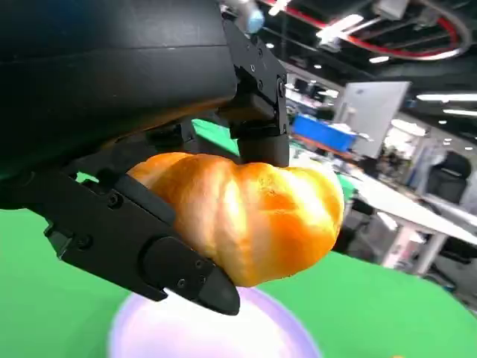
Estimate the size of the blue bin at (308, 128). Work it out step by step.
Actual span: about 23.3 cm
Edges: (293, 122), (351, 145)
Span in the image = sqrt((351 - 293)^2 + (145 - 122)^2) = 62 px
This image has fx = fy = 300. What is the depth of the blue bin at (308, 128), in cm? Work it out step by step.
Depth = focal length * actual span / span in the image = 300 * 23.3 / 62 = 112.7 cm
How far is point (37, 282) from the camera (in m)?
0.288
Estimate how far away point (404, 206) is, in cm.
136.7
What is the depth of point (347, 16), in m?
5.299
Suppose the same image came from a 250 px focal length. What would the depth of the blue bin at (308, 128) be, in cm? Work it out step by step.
Depth = focal length * actual span / span in the image = 250 * 23.3 / 62 = 94.0 cm
